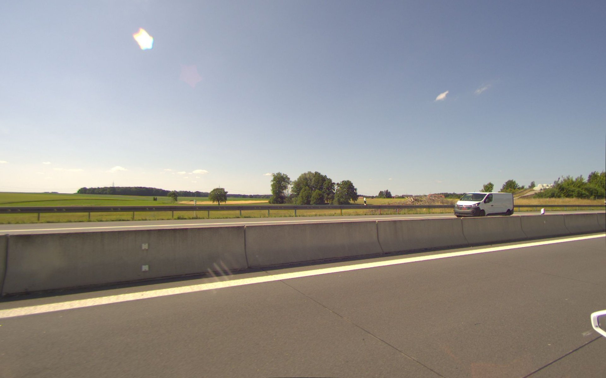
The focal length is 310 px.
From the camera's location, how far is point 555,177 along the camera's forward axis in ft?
231

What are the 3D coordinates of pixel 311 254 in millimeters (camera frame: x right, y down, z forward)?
(139, 1317, 6749)

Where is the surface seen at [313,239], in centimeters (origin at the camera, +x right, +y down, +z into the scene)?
(19, 103, 696)

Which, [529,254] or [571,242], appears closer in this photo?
[529,254]

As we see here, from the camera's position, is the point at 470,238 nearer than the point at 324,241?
No

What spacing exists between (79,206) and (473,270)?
17.5m

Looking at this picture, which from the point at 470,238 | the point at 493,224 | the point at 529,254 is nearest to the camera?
the point at 529,254

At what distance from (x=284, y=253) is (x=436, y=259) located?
355 cm

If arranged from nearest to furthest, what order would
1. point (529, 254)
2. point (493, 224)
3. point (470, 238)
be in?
point (529, 254), point (470, 238), point (493, 224)

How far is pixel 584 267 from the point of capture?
6453 mm

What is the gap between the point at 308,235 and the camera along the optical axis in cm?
692

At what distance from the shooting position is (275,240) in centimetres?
651

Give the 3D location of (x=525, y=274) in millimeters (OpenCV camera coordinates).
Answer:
(4114, 1499, 5800)

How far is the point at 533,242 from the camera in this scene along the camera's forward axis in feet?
31.4

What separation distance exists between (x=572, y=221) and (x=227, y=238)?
50.8ft

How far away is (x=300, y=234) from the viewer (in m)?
6.78

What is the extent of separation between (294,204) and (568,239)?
590 inches

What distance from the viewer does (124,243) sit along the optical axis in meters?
5.09

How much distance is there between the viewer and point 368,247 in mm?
7564

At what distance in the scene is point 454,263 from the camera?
21.6 feet

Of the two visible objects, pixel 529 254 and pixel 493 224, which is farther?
pixel 493 224

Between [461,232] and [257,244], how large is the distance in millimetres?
6690

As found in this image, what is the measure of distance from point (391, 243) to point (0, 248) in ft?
24.5
